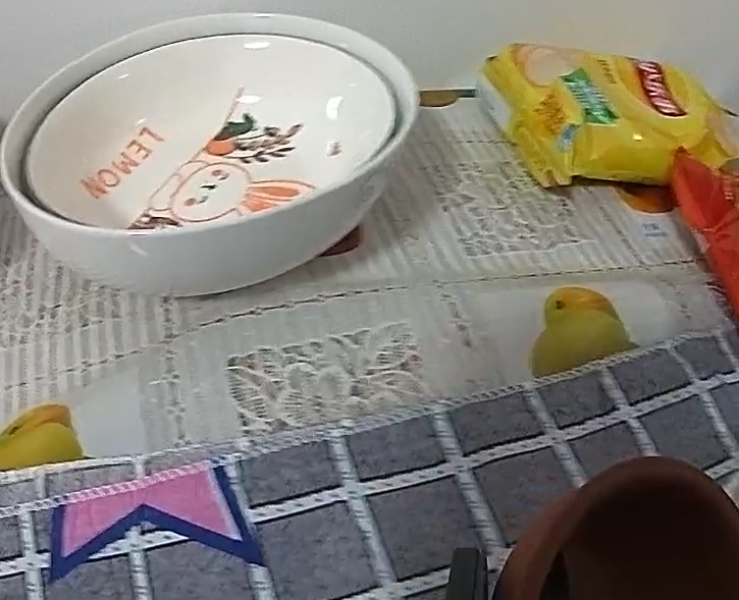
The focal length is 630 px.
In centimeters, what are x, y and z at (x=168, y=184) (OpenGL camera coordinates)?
(-10.6, 6.2, -31.5)

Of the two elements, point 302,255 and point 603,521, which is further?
point 302,255

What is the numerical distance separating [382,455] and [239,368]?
68mm

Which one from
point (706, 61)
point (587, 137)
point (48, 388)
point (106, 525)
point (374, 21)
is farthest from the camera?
point (706, 61)

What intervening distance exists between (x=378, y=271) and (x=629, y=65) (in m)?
0.23

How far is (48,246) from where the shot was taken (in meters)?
0.23

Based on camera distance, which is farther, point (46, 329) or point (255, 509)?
point (46, 329)

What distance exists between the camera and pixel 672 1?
41.9 centimetres

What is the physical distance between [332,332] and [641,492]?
17.0 cm

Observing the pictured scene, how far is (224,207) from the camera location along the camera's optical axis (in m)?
0.30

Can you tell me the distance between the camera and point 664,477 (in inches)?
4.28

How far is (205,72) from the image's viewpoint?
341mm

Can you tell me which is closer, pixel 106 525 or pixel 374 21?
pixel 106 525

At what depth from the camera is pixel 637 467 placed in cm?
10.8

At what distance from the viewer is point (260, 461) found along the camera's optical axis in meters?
0.23

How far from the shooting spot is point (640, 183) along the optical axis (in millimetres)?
377

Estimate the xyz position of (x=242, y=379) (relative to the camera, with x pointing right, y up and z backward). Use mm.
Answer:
(-51, -30, -246)

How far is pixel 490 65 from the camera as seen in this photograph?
383 millimetres

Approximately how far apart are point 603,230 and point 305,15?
22.6 centimetres

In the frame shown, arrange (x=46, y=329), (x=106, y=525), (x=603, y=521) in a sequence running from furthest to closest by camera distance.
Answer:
(x=46, y=329)
(x=106, y=525)
(x=603, y=521)

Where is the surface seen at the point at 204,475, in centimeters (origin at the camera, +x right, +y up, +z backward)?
(-6.2, -6.1, -21.9)

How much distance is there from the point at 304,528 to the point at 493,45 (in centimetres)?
35.1

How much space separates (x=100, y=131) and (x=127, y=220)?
0.06m
